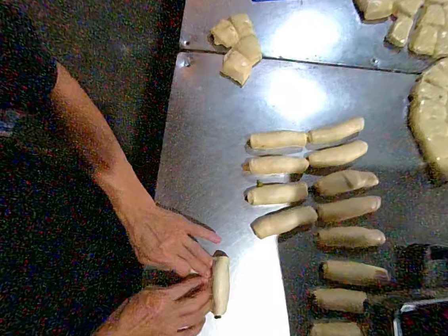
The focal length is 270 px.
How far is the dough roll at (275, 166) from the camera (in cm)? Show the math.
Edges: (242, 166), (309, 164)
True size ≈ 12.1 cm
Size in the image = √((309 − 242)² + (166 − 164)²) = 67 px
Distance = focal length × true size ÷ size in the image = 270 × 12.1 ÷ 67 = 48.8 cm
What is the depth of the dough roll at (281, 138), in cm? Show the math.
Edges: (247, 141), (307, 137)
True size ≈ 11.0 cm
Size in the image = √((307 − 247)² + (141 − 137)²) = 60 px
Distance = focal length × true size ÷ size in the image = 270 × 11.0 ÷ 60 = 49.5 cm
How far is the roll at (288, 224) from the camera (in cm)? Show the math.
Edges: (252, 230), (316, 212)
True size ≈ 11.5 cm
Size in the image = √((316 − 252)² + (230 − 212)²) = 66 px
Distance = focal length × true size ÷ size in the image = 270 × 11.5 ÷ 66 = 47.0 cm
